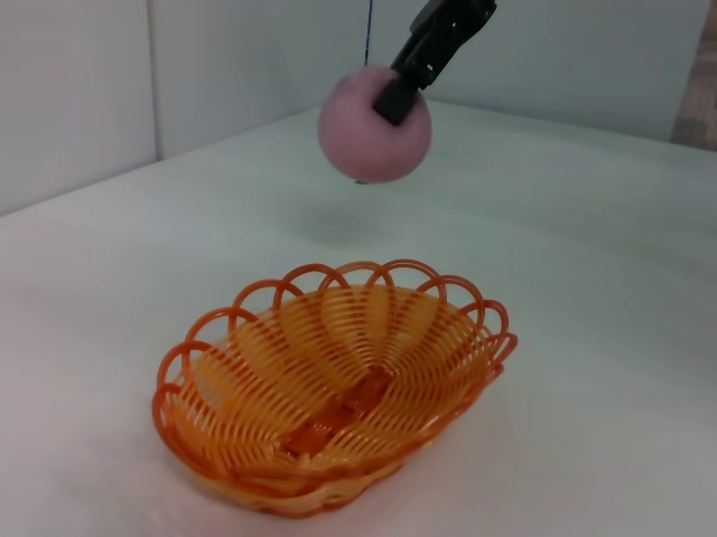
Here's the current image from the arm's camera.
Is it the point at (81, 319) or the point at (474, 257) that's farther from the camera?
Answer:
The point at (474, 257)
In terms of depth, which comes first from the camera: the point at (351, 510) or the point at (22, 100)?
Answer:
The point at (351, 510)
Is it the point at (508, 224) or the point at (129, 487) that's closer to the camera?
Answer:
The point at (129, 487)
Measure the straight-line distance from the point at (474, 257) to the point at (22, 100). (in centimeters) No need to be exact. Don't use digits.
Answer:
Thirty centimetres
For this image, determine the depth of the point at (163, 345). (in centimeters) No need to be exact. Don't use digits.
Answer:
Thirty-three centimetres
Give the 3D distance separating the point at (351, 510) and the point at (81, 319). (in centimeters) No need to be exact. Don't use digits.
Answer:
Eighteen centimetres
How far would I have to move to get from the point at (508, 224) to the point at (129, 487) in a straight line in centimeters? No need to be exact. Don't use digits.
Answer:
Thirty-three centimetres
